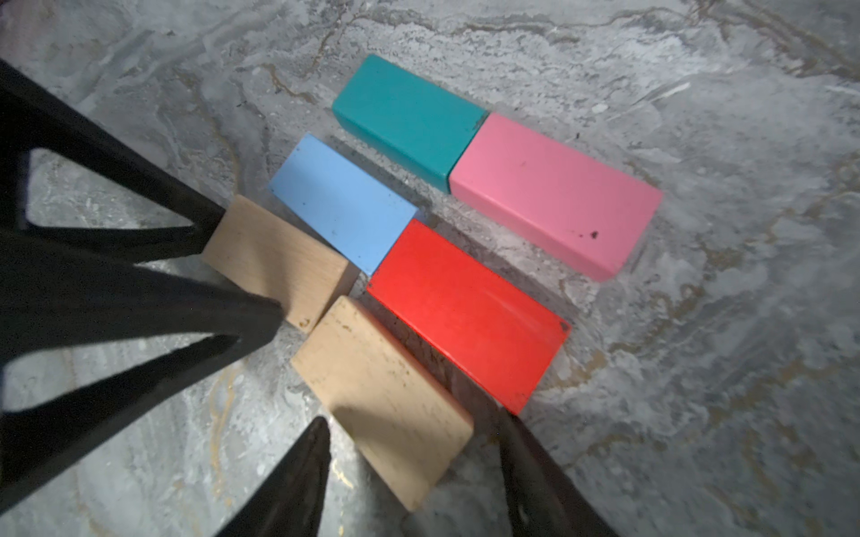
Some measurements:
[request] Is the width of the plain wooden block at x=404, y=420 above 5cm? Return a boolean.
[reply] false
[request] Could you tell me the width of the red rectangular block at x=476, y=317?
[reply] 2.8cm
